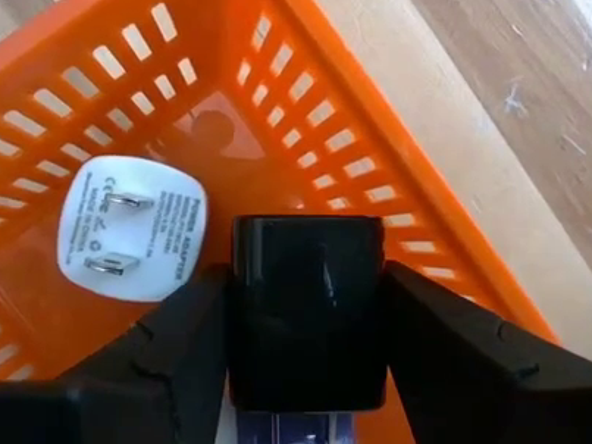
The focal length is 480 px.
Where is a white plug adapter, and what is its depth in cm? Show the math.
Location: (132, 233)
Edges: (111, 298), (151, 161)
Size in the image = √((151 - 111)² + (298 - 161)²) = 143 px
Actual size ≈ 3.1 cm
Depth = focal length × actual size / size in the image = 480 × 3.1 / 143 = 10.4 cm
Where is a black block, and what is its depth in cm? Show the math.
Location: (310, 299)
Edges: (304, 214), (309, 411)
Size in the image = √((309 - 304)² + (411 - 214)²) = 197 px
Actual size ≈ 3.9 cm
Depth = focal length × actual size / size in the image = 480 × 3.9 / 197 = 9.5 cm
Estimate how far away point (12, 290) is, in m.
0.13
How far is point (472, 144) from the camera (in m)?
0.15
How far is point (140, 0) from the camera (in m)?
0.09
